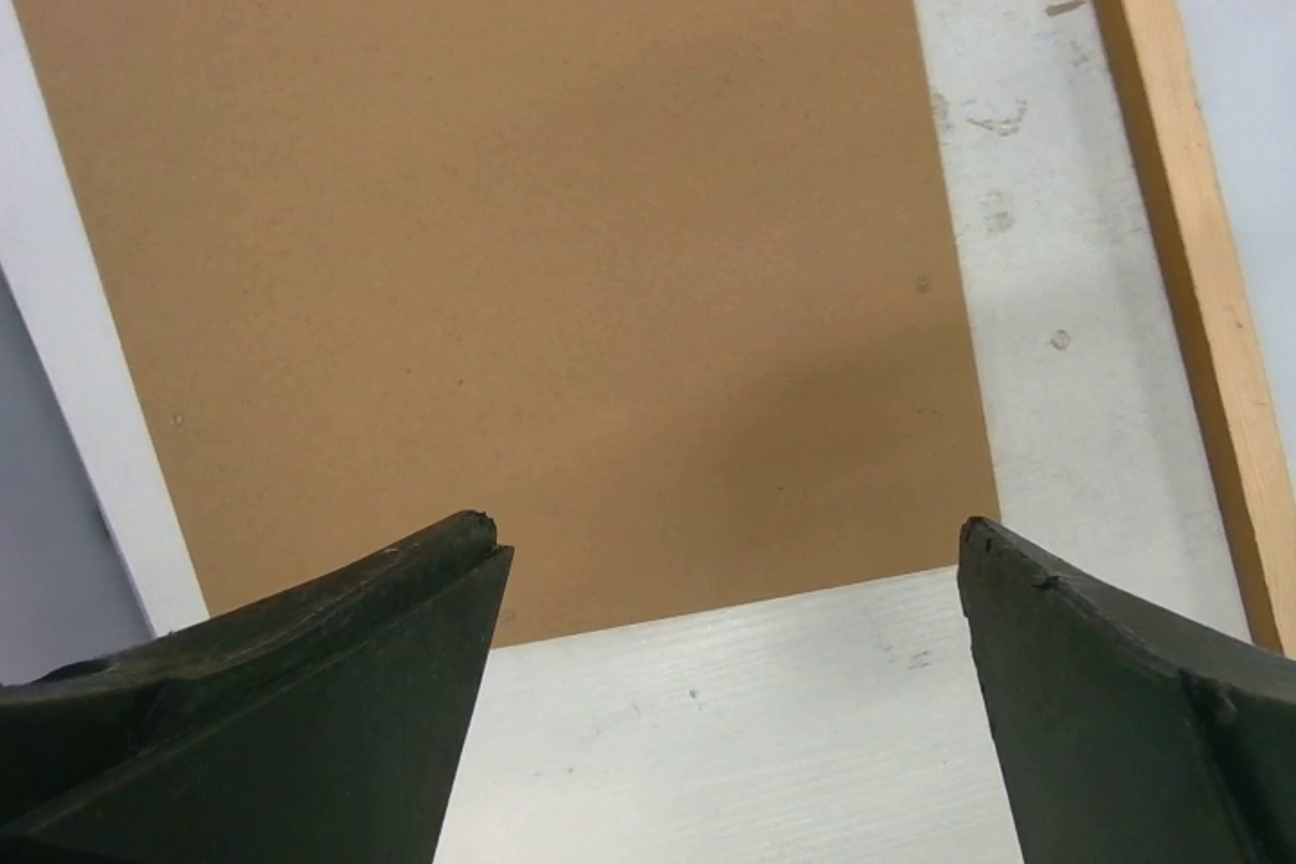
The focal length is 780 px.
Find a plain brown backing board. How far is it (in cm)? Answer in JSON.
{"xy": [524, 252], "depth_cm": 27.4}
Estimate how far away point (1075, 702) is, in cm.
9.3
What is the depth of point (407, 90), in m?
0.269
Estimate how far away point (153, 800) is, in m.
0.064
